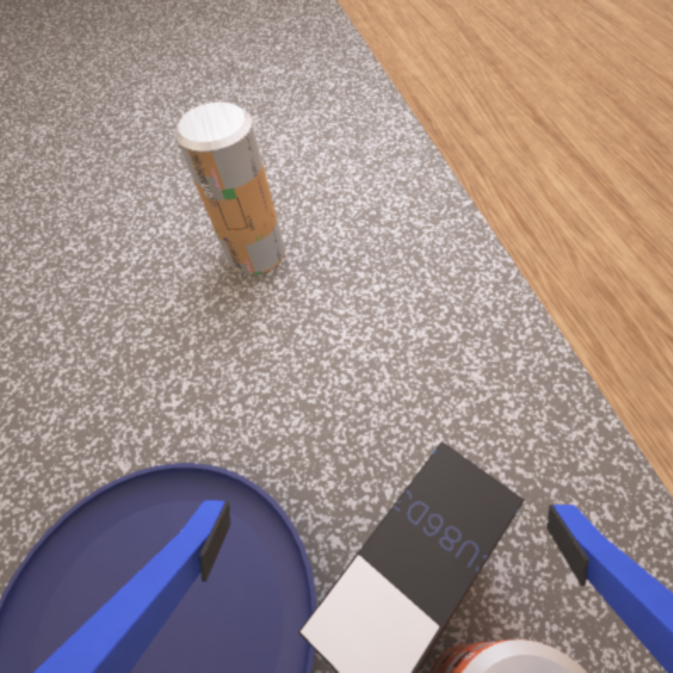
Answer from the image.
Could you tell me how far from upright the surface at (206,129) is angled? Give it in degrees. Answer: 90
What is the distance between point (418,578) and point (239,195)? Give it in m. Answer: 0.279
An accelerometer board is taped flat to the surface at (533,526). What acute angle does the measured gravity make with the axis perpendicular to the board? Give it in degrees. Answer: 0
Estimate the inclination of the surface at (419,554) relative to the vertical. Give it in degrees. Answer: 90
